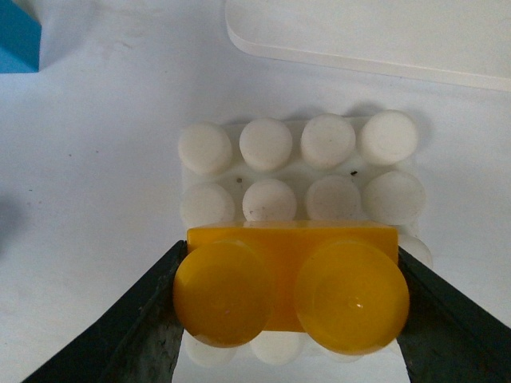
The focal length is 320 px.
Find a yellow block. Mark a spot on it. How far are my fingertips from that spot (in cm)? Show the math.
Where the fingertips would meet: at (287, 254), depth ≈ 10.2 cm
Yellow block: at (325, 279), depth ≈ 7.2 cm
Ahead = object depth − fingertip depth = 7.2 − 10.2 = -3.0 cm
Right of the fingertips ≈ 0.6 cm
Down from the fingertips ≈ 0.0 cm
Total distance = √(ahead² + right² + down²) = √((-3.0)² + 0.6² + 0.0²) = 3.1 cm
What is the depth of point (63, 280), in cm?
17.6
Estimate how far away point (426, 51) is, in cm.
17.9
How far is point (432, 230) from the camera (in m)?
0.177
